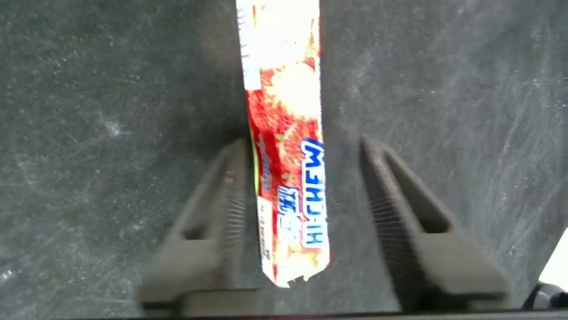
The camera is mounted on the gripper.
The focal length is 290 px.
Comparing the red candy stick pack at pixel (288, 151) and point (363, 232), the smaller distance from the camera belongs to the red candy stick pack at pixel (288, 151).
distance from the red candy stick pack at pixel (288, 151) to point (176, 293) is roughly 57 mm
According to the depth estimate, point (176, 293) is 63 mm from the camera.
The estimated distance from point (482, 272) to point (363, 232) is 100 mm.
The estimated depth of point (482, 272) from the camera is 65 mm.
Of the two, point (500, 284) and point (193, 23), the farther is point (193, 23).
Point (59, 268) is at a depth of 89 mm.
